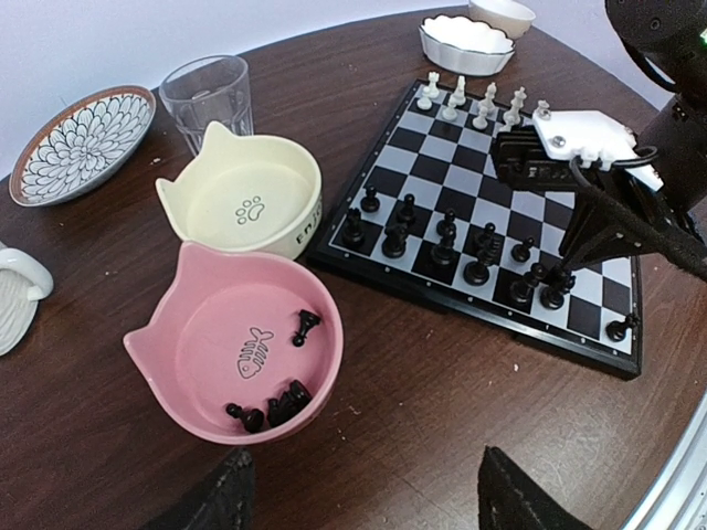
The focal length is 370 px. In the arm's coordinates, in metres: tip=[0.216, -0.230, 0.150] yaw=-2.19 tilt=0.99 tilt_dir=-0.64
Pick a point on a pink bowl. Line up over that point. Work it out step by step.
Pink bowl: at (227, 300)
Where the gripper would land: (358, 477)
Offset right in the image ~ -0.097 m
Offset up in the image ~ 0.116 m
Image right, in the arm's axes = (cos(yaw), sin(yaw)) = (cos(-2.19), sin(-2.19)) = (-0.580, -0.814)
Image up, in the arm's axes = (-sin(yaw), cos(yaw)) = (0.814, -0.580)
Move = offset right * image right + offset up * image up = -0.097 * (-0.580, -0.814) + 0.116 * (0.814, -0.580) = (0.151, 0.012) m
Goal = tip + move = (0.216, -0.230) + (0.151, 0.012) = (0.367, -0.218) m
Length of the move = sqrt(0.151**2 + 0.012**2) = 0.151 m
Lined up already (within 0.02 m)? 0.151 >= 0.02, so no
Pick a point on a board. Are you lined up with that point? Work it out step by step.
Board: at (428, 157)
Where the gripper would land: (358, 477)
Offset right in the image ~ 0.060 m
Offset up in the image ~ 0.266 m
Image right, in the arm's axes = (cos(yaw), sin(yaw)) = (cos(-2.19), sin(-2.19)) = (-0.580, -0.814)
Image up, in the arm's axes = (-sin(yaw), cos(yaw)) = (0.814, -0.580)
Move = offset right * image right + offset up * image up = 0.060 * (-0.580, -0.814) + 0.266 * (0.814, -0.580) = (0.182, -0.203) m
Goal = tip + move = (0.216, -0.230) + (0.182, -0.203) = (0.398, -0.433) m
Length of the move = sqrt(0.182**2 + (-0.203)**2) = 0.273 m
Lined up (within 0.02 m)? 0.273 >= 0.02, so no
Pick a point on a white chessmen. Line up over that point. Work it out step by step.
White chessmen: at (431, 91)
Where the gripper would land: (358, 477)
Offset right in the image ~ 0.075 m
Offset up in the image ~ 0.376 m
Image right, in the arm's axes = (cos(yaw), sin(yaw)) = (cos(-2.19), sin(-2.19)) = (-0.580, -0.814)
Image up, in the arm's axes = (-sin(yaw), cos(yaw)) = (0.814, -0.580)
Move = offset right * image right + offset up * image up = 0.075 * (-0.580, -0.814) + 0.376 * (0.814, -0.580) = (0.263, -0.279) m
Goal = tip + move = (0.216, -0.230) + (0.263, -0.279) = (0.479, -0.509) m
Length of the move = sqrt(0.263**2 + (-0.279)**2) = 0.383 m
Lined up already (within 0.02 m)? 0.383 >= 0.02, so no
